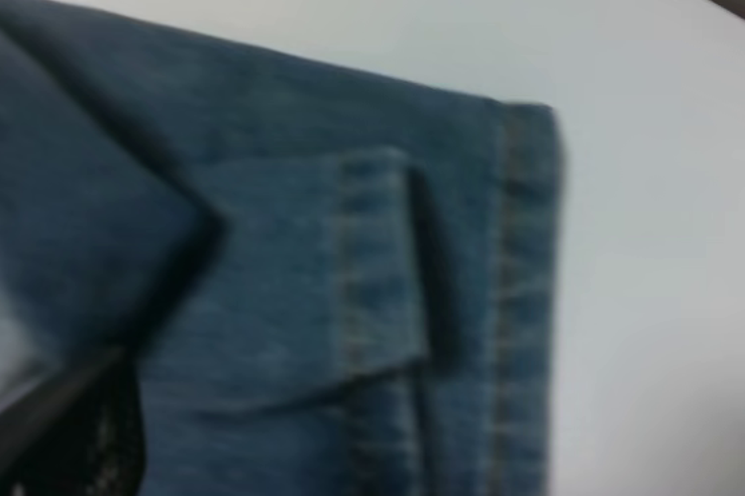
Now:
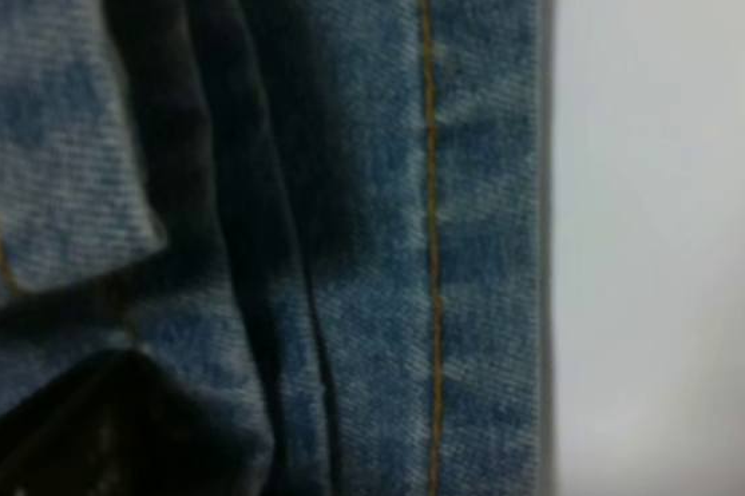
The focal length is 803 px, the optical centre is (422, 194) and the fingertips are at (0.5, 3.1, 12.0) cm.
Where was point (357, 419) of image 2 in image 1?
[449, 460]
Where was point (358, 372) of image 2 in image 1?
[451, 431]
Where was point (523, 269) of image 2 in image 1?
[543, 375]
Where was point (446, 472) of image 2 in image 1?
[499, 487]
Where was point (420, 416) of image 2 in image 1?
[485, 454]
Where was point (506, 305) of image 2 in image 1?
[533, 394]
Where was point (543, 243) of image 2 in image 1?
[553, 362]
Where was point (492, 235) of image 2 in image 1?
[529, 356]
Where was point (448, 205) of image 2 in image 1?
[509, 339]
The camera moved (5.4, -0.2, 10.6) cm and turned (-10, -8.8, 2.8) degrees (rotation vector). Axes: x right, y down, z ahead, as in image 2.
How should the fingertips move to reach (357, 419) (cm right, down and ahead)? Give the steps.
Same point in image 1: (449, 460)
Lens distortion: small
With the camera's turn undone = (449, 460) rotated by (10, 8.8, -2.8) degrees = (580, 310)
Parallax in x = 580 - 357 = 223 px
Pixels from centre = 580 - 422 = 158 px
Depth = (focal length * move right - pixels from centre * move ahead) / parallax = (803 * 5.4 - 158 * 10.6) / 223 = (4336.2 - 1674.8) / 223 = 2661.4 / 223 = 11.9 cm
Right of the camera = (x - centre x) * depth / focal length = (357 - 422) * 11.9 / 803 = -1.0 cm
Down from the camera = (y - centre y) * depth / focal length = (419 - 194) * 11.9 / 803 = 3.3 cm
From the fingertips = (right, down, depth) - fingertips = (-1.0, 3.3, 11.9) - (0.5, 3.1, 12.0) = (-1.5, 0.2, -0.1) cm
Would closing now pinch that exact spot? yes
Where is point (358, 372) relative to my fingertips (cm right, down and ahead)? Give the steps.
Same point in image 1: (451, 431)
Lens distortion: small
With the camera's turn undone = (451, 431) rotated by (10, 8.8, -2.8) degrees = (581, 283)
Parallax in x = 581 - 358 = 223 px
Pixels from centre = 581 - 422 = 159 px
Depth = (focal length * move right - pixels from centre * move ahead) / parallax = (803 * 5.4 - 159 * 10.6) / 223 = (4336.2 - 1685.4) / 223 = 2650.8 / 223 = 11.9 cm
Right of the camera = (x - centre x) * depth / focal length = (358 - 422) * 11.9 / 803 = -0.9 cm
Down from the camera = (y - centre y) * depth / focal length = (372 - 194) * 11.9 / 803 = 2.6 cm
From the fingertips = (right, down, depth) - fingertips = (-0.9, 2.6, 11.9) - (0.5, 3.1, 12.0) = (-1.4, -0.5, -0.1) cm
Would closing now pinch that exact spot? yes
